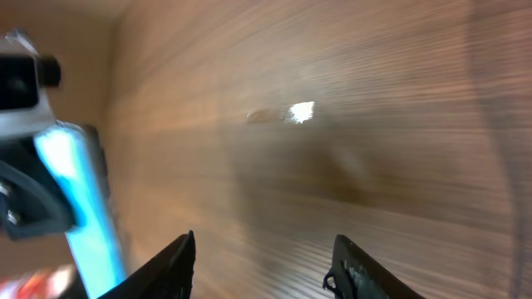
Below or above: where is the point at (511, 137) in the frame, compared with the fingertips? above
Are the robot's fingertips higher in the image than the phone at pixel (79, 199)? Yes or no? no
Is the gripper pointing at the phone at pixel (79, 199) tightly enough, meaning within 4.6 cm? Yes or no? no
